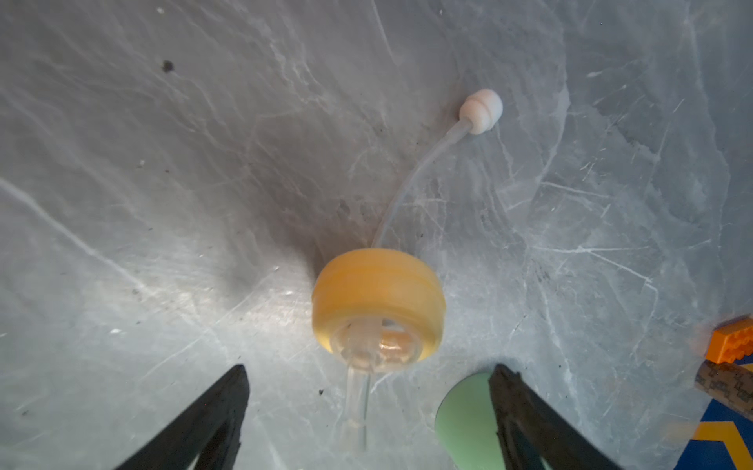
[request] In a y-up frame laid over the photo, is the y component of the offset vector from the mint-green dome cap at (465, 418) toward the pale yellow collar at (377, 293) positive or negative?
(A) positive
(B) negative
[reply] (A) positive
[request] To push the mint-green dome cap at (465, 418) toward the gripper, which side of it should your hand go on, left or right, as seen from the camera?
(A) right
(B) left
[reply] (A) right
[request] Suppose you list the objects from nearest to farthest relative to the camera. Is the pale yellow collar at (377, 293) listed later than the mint-green dome cap at (465, 418)?
(A) no
(B) yes
[reply] (A) no
